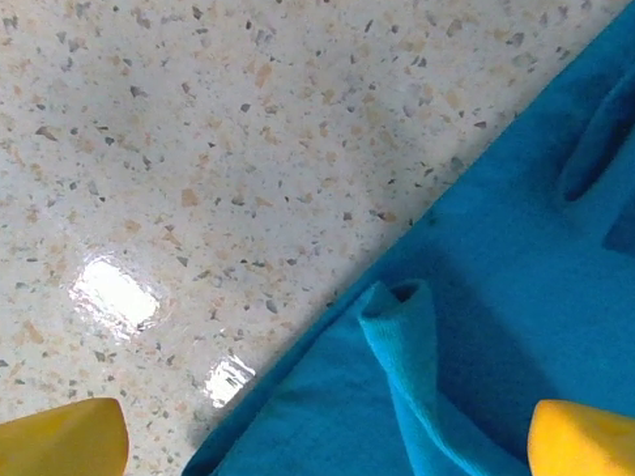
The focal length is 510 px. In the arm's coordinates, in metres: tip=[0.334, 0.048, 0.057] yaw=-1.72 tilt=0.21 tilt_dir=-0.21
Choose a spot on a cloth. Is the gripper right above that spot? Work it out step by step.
Cloth: at (569, 275)
Spot straight below the gripper: (323, 323)
Gap right in the image ≈ 0.065 m
Gap up in the image ≈ 0.014 m
Image right, in the arm's axes = (cos(yaw), sin(yaw)) = (cos(-1.72), sin(-1.72)) = (-0.149, -0.989)
Image up, in the arm's axes = (-sin(yaw), cos(yaw)) = (0.989, -0.149)
Move = gap right × image right + gap up × image up = 0.065 × (-0.149, -0.989) + 0.014 × (0.989, -0.149) = (0.004, -0.066) m
Target = tip + move = (0.334, 0.048) + (0.004, -0.066) = (0.338, -0.018) m
Distance to move = √(0.004² + (-0.066)²) = 0.066 m
Lined up (within 0.02 m)? 0.066 ≥ 0.02, so no
